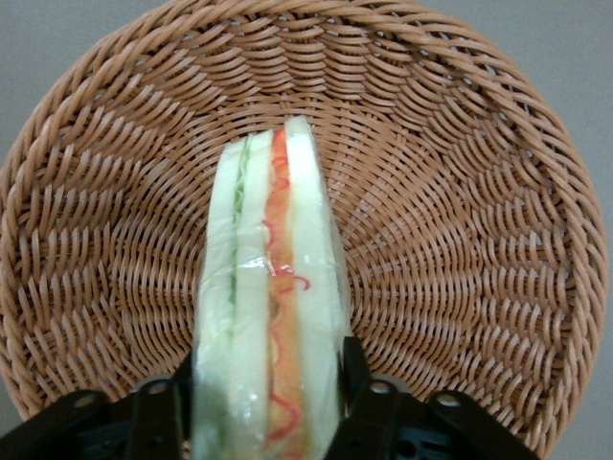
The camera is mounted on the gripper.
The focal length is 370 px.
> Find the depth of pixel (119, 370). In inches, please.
8.6 inches
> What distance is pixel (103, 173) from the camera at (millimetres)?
192 millimetres
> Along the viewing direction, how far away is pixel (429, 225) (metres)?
0.209 metres
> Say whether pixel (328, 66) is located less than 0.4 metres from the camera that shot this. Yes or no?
yes
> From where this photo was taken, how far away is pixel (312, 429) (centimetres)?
11.9 centimetres
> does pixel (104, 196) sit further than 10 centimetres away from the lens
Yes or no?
yes
